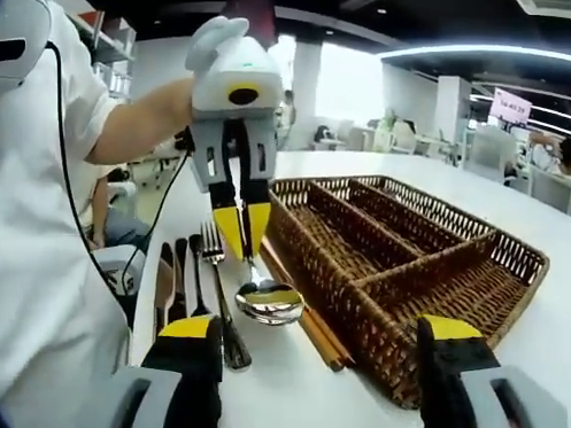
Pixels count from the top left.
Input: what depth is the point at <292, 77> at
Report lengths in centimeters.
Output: Approximately 426.7 cm.
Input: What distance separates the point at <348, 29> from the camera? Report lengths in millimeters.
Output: Approximately 3514 mm.
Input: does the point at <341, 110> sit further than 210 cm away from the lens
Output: Yes.
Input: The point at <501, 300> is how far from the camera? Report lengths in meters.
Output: Approximately 0.171 m.
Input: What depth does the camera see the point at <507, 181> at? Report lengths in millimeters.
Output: Approximately 1490 mm.
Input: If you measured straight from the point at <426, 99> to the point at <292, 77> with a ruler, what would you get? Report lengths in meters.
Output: Approximately 3.624 m.
